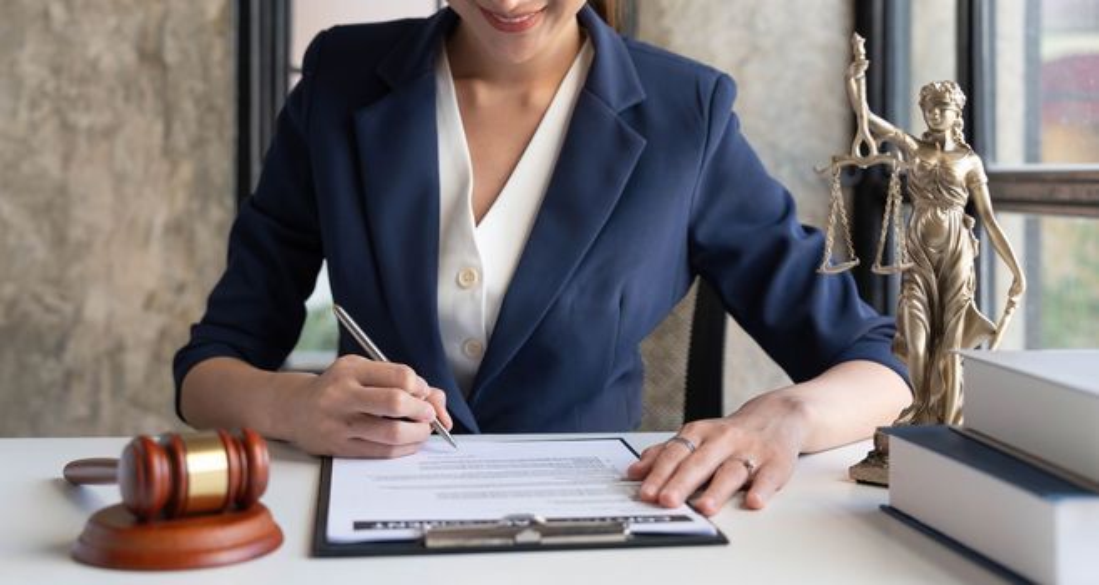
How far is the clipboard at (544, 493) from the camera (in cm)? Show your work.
Edges: (311, 550), (727, 537)
Real size ≈ 28.8 cm
Apparent size = √((727 - 311)² + (550 - 537)²) = 416 px
Focal length ≈ 1360 px
Distance = focal length × real size / apparent size = 1360 × 28.8 / 416 = 94.2 cm
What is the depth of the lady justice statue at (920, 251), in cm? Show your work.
Edges: (847, 70), (960, 418)
Real size ≈ 30.6 cm
Apparent size = √((960 - 847)² + (418 - 70)²) = 366 px
Distance = focal length × real size / apparent size = 1360 × 30.6 / 366 = 113.7 cm
